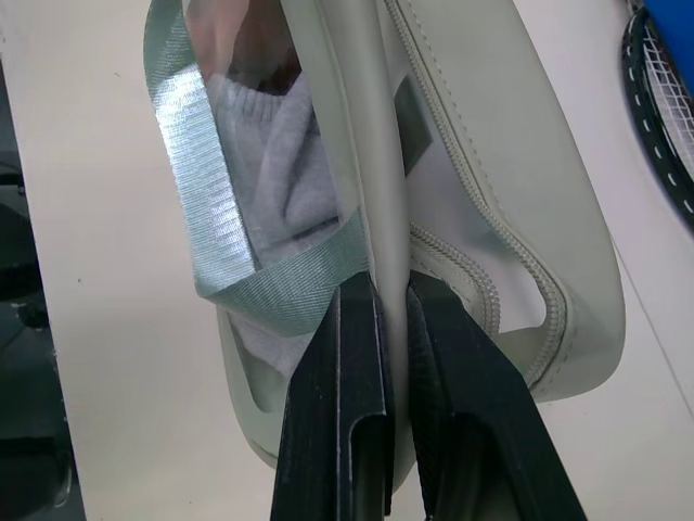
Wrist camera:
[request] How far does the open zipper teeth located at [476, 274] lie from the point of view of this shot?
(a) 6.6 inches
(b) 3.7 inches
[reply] (b) 3.7 inches
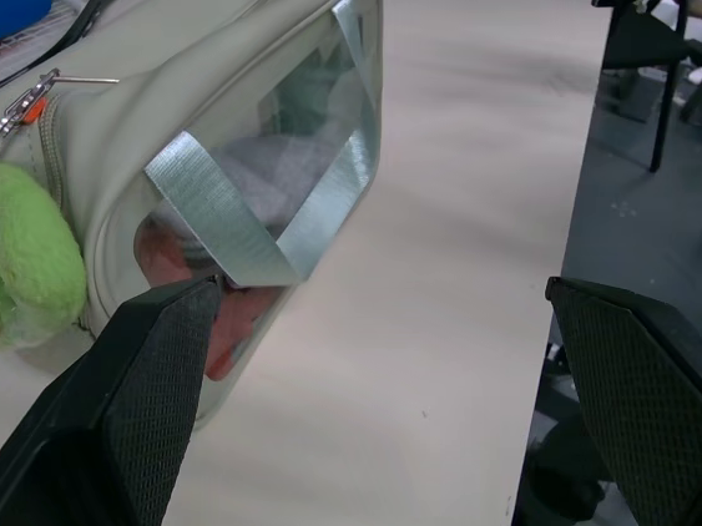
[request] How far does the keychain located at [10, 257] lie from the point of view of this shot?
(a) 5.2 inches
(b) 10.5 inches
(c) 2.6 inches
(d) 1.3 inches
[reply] (a) 5.2 inches
